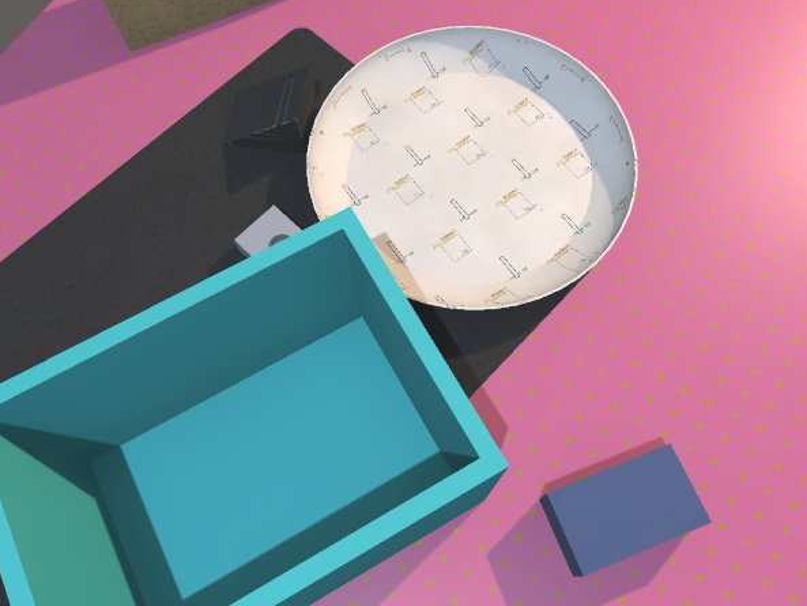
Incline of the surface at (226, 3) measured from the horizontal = 90°
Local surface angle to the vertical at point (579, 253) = 56°
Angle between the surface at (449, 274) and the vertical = 90°
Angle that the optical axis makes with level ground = 69°
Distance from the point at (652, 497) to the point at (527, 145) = 24.0cm
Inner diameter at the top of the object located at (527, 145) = 21.0cm
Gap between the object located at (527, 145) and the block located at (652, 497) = 10.3cm
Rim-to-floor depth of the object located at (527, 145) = 2.0cm
